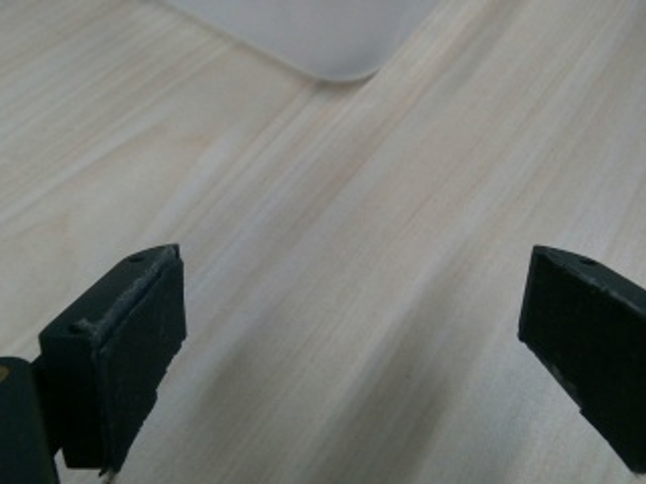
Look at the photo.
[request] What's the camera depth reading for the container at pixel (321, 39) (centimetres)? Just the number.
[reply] 18.0
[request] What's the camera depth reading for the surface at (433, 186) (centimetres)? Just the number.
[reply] 15.3
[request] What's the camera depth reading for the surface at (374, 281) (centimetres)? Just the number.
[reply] 13.7
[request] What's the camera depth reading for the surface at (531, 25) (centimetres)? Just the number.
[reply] 19.1
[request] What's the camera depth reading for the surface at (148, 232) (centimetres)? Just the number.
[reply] 14.0
